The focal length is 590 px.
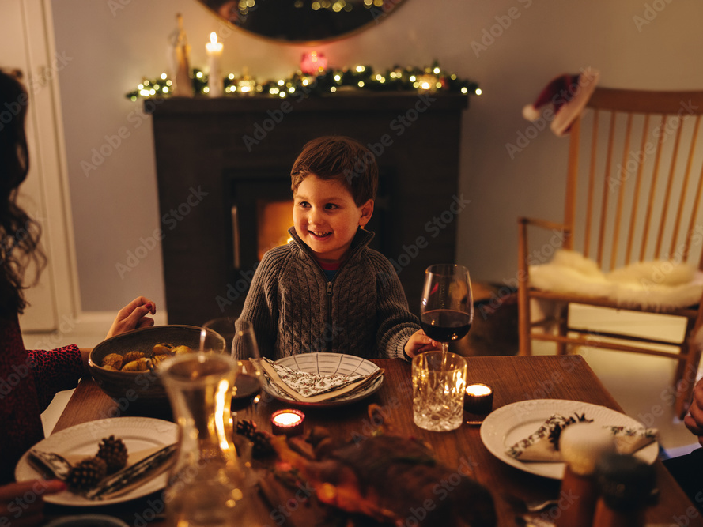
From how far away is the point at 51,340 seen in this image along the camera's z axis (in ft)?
9.94

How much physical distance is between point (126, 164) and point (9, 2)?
897 mm

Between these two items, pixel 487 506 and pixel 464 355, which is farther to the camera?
pixel 464 355

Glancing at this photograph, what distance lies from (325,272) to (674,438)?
157 cm

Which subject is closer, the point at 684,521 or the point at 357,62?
the point at 684,521

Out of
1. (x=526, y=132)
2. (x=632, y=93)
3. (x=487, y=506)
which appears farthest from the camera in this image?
(x=526, y=132)

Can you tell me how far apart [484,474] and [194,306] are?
234 centimetres

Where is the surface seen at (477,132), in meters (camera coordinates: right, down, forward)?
(0.64, -0.67, 3.03)

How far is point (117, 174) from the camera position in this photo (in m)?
2.98

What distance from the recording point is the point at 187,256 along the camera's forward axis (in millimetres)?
2878

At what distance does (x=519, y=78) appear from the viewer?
117 inches

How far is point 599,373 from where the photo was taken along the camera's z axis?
2.70 meters

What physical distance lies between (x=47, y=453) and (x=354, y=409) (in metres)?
0.46

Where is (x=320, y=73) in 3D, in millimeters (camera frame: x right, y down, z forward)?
(-142, -873, 2716)

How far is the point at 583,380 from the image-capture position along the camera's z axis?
1.09m

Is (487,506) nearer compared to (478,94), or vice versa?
(487,506)

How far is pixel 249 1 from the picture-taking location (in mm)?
2803

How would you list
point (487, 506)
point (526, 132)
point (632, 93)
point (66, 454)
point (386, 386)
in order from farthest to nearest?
point (526, 132) → point (632, 93) → point (386, 386) → point (66, 454) → point (487, 506)

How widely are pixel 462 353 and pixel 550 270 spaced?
20.8 inches

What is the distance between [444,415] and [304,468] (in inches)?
11.8

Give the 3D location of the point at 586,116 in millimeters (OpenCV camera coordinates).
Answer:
(1175, -737, 2996)

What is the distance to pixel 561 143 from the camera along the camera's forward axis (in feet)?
9.99

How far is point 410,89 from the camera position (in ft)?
9.07
